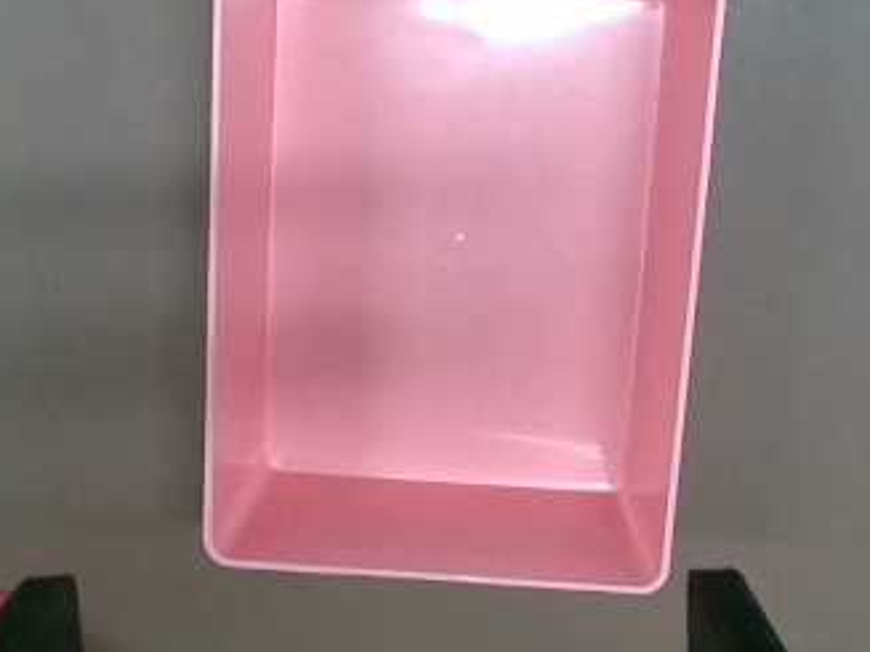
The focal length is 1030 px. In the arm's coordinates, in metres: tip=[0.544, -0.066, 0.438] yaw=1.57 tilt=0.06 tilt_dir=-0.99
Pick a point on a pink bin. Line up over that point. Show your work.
Pink bin: pixel (240, 238)
Going straight down, the gripper lands at: (467, 198)
Offset right in the picture ~ -0.124 m
Offset up in the picture ~ -0.014 m
Picture right, in the arm's axes = (cos(yaw), sin(yaw)) = (cos(1.57), sin(1.57)) = (0.001, 1.000)
Picture up, in the arm's axes = (-sin(yaw), cos(yaw)) = (-1.000, 0.001)
Move = offset right * picture right + offset up * picture up = -0.124 * (0.001, 1.000) + (-0.014) * (-1.000, 0.001) = (0.014, -0.124) m
Target = tip + move = (0.544, -0.066) + (0.014, -0.124) = (0.558, -0.190) m
Distance to move = sqrt(0.014**2 + (-0.124)**2) = 0.125 m
Already lined up (within 0.02 m)? 0.125 >= 0.02, so no
